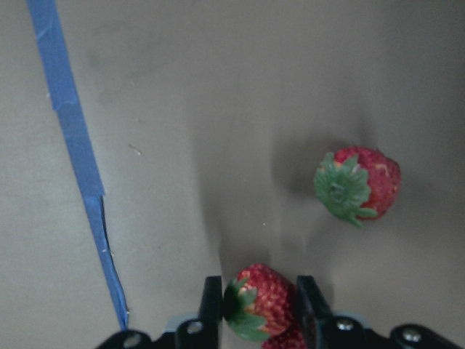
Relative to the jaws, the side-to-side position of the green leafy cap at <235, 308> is 0.011 m left.
